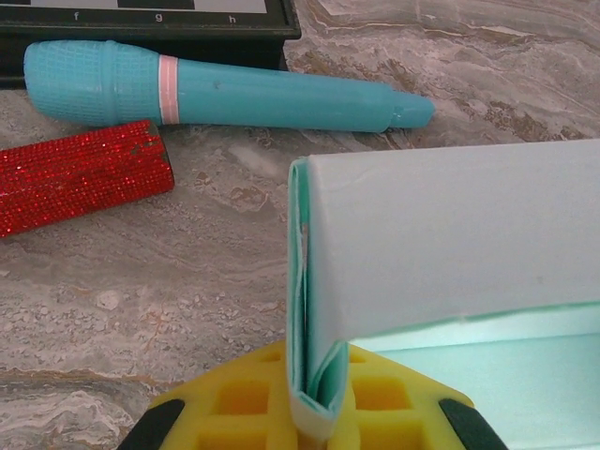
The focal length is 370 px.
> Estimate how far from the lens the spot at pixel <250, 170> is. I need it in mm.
230
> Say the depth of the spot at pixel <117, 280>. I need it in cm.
19.4
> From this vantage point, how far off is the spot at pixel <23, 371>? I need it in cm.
17.4
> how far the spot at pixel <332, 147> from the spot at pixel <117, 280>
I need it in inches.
6.0
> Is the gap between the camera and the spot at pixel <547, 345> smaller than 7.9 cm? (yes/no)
No.
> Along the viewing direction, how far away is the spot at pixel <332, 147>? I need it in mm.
249
